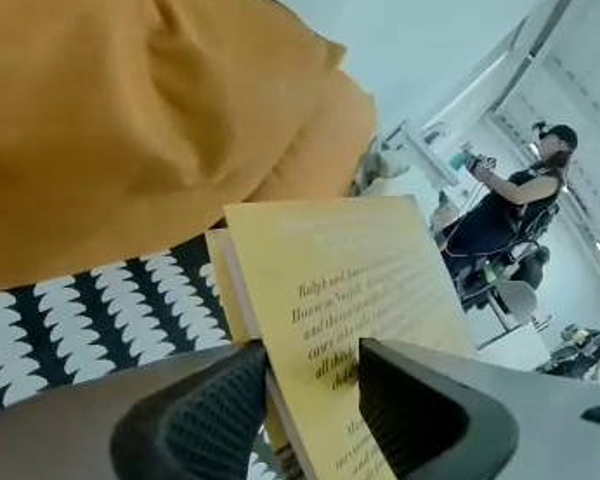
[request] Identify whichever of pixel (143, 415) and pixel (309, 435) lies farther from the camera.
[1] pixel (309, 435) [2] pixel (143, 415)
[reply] 1
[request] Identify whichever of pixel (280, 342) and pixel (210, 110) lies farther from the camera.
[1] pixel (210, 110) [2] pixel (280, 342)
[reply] 1
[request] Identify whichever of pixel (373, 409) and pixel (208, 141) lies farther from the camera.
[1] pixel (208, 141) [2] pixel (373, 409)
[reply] 1
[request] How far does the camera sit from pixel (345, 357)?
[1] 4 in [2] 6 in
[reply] 1
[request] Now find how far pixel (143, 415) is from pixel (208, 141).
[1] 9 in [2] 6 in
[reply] 1
